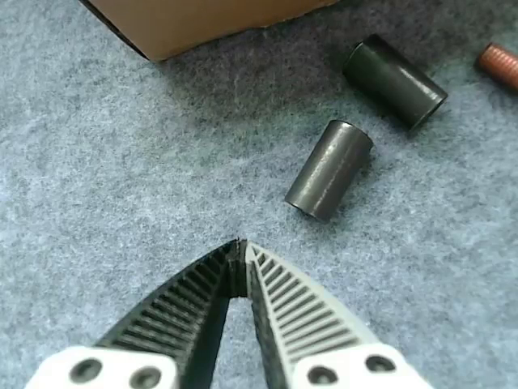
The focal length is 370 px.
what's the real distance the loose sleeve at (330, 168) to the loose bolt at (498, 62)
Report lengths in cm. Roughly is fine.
7 centimetres
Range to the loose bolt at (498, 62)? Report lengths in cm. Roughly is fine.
12 centimetres
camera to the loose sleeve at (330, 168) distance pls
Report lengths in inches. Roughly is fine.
5 inches
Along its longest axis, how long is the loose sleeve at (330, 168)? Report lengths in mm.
33 millimetres
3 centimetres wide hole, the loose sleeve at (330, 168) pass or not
yes
